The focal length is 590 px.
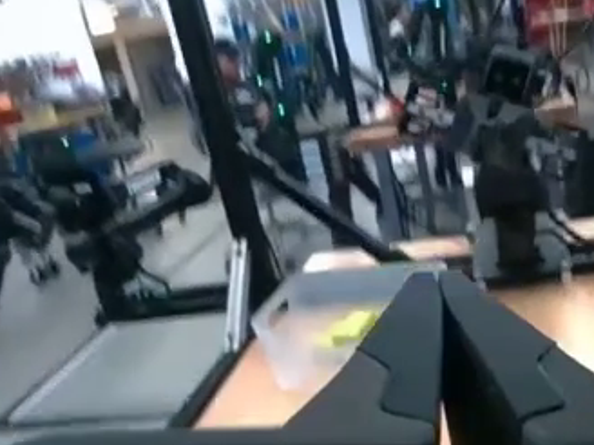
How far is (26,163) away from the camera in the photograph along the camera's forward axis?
82.2 cm

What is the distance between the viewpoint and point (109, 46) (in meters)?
5.067

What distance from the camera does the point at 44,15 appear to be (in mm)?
4908

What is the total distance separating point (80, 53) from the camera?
5055 mm

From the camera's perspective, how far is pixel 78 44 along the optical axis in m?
5.049

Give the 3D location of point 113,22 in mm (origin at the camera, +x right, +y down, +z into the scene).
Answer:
(-1496, -1662, 5012)

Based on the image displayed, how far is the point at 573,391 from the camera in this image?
59 millimetres

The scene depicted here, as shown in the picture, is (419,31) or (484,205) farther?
(419,31)

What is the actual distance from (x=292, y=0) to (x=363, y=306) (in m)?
4.581

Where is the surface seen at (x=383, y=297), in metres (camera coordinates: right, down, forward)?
(0.106, 0.090, 0.700)

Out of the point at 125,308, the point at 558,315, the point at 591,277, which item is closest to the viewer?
the point at 558,315

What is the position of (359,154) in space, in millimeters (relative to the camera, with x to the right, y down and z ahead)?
(233, -249, 2109)

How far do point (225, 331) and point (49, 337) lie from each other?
8.710 feet

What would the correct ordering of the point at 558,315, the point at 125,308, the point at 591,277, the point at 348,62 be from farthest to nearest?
the point at 348,62
the point at 125,308
the point at 591,277
the point at 558,315

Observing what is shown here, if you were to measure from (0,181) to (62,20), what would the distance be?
15.604ft

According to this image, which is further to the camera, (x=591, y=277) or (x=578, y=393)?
(x=591, y=277)

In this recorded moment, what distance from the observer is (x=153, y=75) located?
5200mm

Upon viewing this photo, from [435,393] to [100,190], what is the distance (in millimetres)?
880

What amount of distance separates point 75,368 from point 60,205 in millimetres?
2200

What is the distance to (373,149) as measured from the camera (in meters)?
2.005

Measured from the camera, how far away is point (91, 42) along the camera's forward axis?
198.91 inches

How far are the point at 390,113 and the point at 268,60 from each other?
51.0cm

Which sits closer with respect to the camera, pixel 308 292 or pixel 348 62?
pixel 308 292
